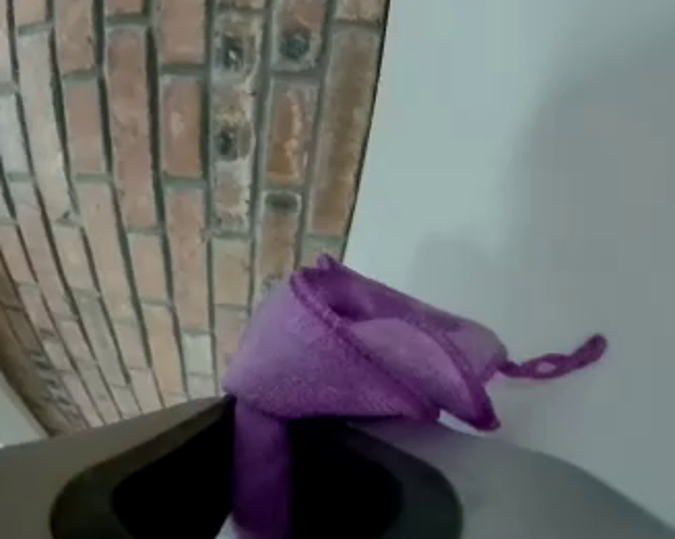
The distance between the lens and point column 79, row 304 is 389 mm.
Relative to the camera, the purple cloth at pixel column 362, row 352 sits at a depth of 90 mm.
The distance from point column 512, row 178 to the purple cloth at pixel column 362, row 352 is 139 mm.
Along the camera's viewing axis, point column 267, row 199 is 352 mm out.
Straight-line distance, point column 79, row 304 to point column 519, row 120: 577 mm.
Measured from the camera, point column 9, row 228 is 291 mm away.
